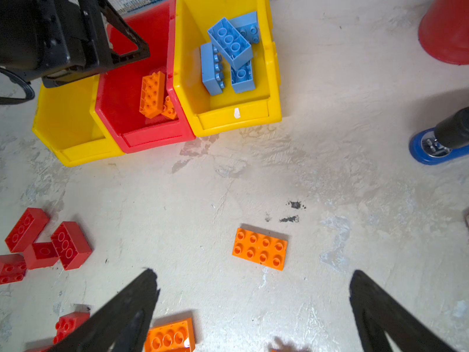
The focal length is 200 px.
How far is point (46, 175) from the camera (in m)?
0.381
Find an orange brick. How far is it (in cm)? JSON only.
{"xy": [151, 104], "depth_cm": 30.9}
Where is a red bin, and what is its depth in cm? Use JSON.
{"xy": [466, 30], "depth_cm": 20.4}
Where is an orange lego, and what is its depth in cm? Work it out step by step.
Location: (259, 248)
Edge pixels: (234, 242), (285, 256)
Span in pixels = √((285 - 234)² + (256 - 242)²) = 53 px
True span ≈ 6.3 cm
Depth = focal length × true span / span in pixels = 200 × 6.3 / 53 = 23.8 cm
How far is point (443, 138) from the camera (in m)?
0.182
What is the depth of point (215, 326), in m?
0.239
